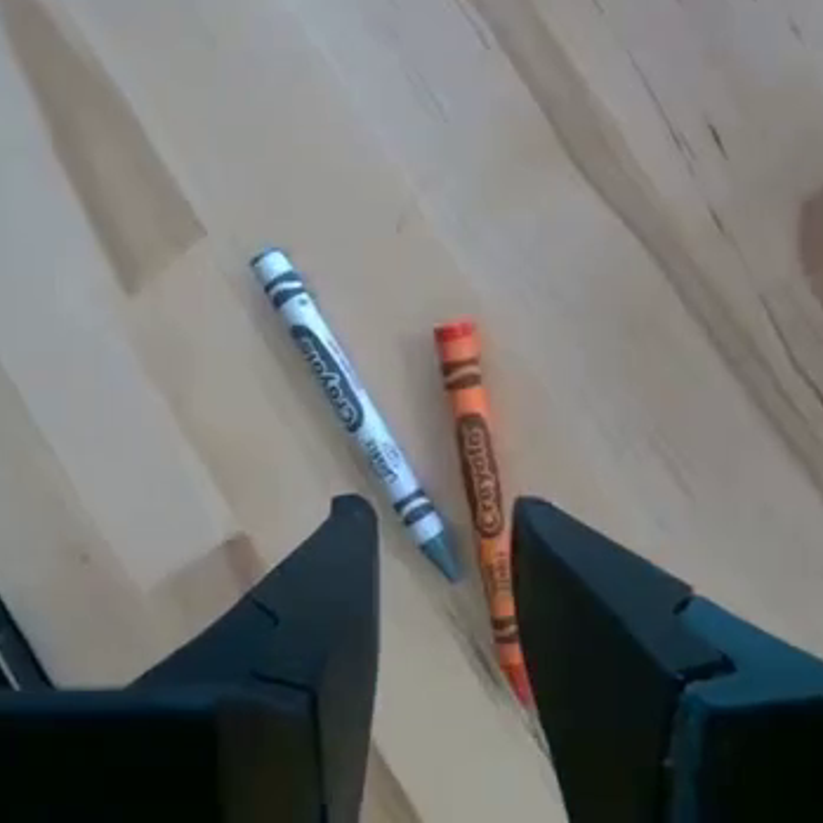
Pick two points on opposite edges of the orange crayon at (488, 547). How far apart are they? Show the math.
Physical span ≈ 9.0 cm
Endpoints: (454, 321), (510, 687)
Span in pixels = √((510 − 454)² + (687 − 321)²) = 370 px
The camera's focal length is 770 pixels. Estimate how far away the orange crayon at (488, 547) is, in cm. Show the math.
Depth = focal length × physical span / span in pixels = 770 × 9.0 / 370 = 18.7 cm
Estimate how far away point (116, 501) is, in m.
0.222
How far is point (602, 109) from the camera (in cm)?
15.9
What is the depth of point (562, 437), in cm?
17.4
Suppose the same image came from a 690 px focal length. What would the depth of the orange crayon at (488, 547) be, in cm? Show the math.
Depth = focal length × physical span / span in pixels = 690 × 9.0 / 370 = 16.8 cm
